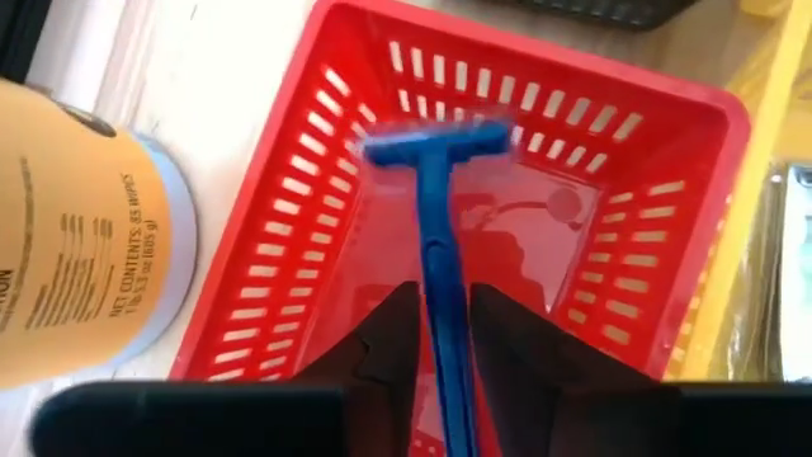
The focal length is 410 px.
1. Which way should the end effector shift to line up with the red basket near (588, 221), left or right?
right
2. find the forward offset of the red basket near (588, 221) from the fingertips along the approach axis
0.05 m
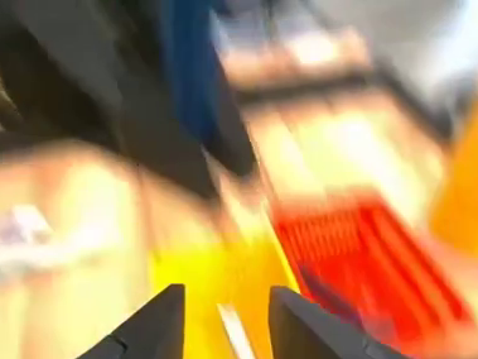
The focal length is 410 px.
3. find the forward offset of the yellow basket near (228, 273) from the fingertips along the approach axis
0.25 m
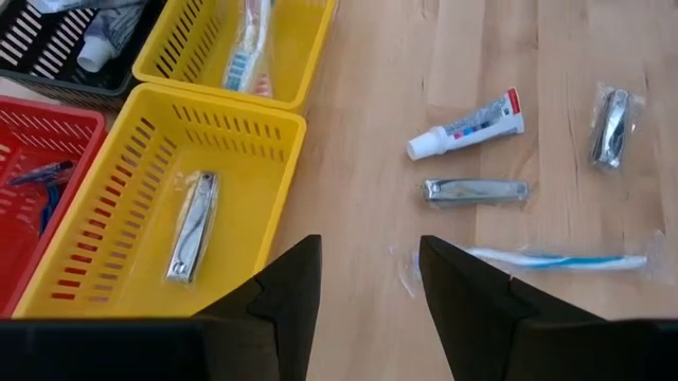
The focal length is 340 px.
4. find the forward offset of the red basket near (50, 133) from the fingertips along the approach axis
0.13 m
